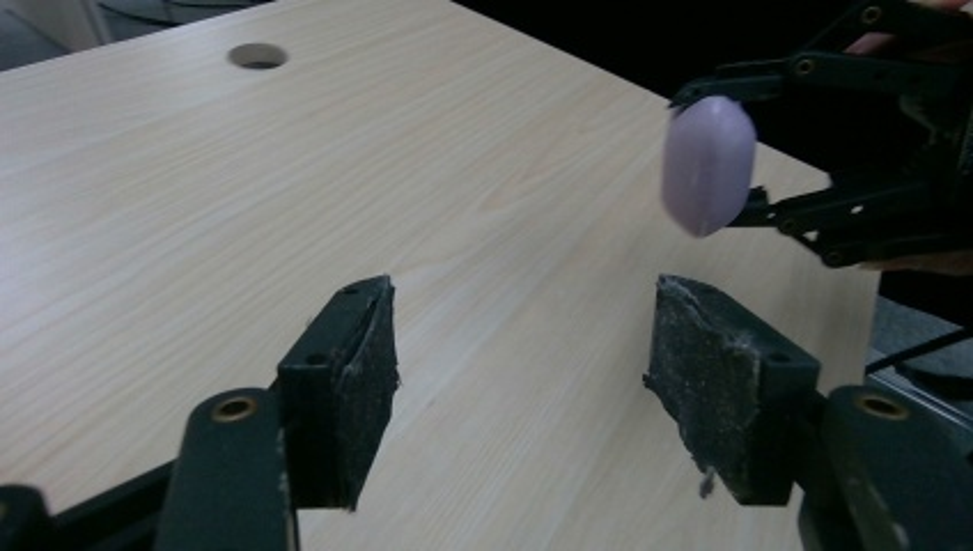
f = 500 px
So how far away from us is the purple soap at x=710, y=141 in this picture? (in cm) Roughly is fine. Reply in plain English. In this image, the depth of the purple soap at x=710, y=141 is roughly 18cm.
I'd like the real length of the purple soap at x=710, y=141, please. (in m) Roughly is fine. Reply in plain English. The length of the purple soap at x=710, y=141 is about 0.05m.
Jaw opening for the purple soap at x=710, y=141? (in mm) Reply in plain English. The purple soap at x=710, y=141 is roughly 31mm across.
